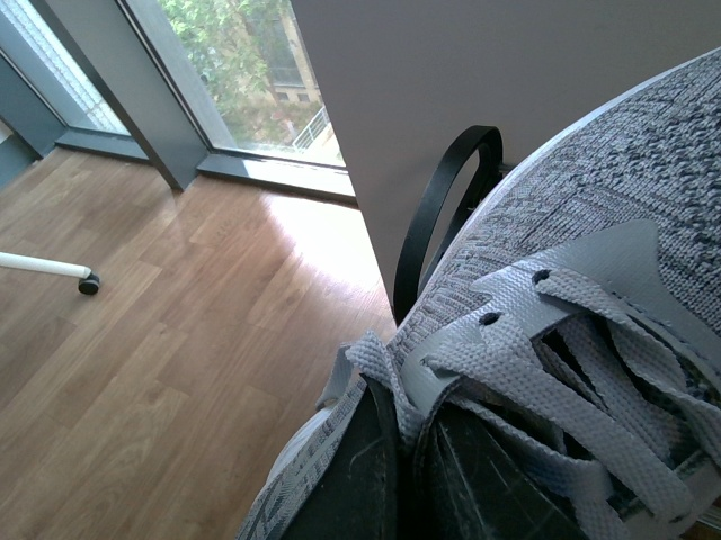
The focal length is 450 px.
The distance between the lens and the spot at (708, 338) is 0.088 metres.
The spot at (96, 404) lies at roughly 1.080 metres from the camera.
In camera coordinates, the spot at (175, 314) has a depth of 1.209 metres.
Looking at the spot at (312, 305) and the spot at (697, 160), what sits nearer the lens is the spot at (697, 160).
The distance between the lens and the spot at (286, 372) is 1.017 metres.
